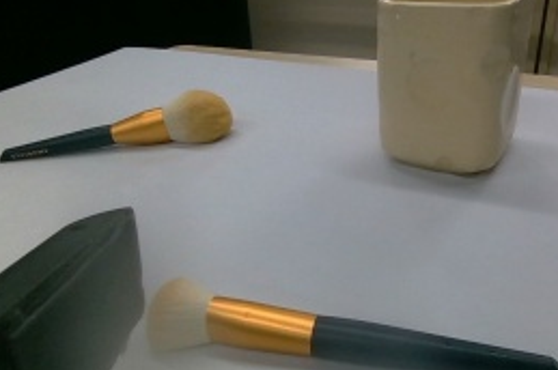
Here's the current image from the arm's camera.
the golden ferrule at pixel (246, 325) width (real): 1.8 centimeters
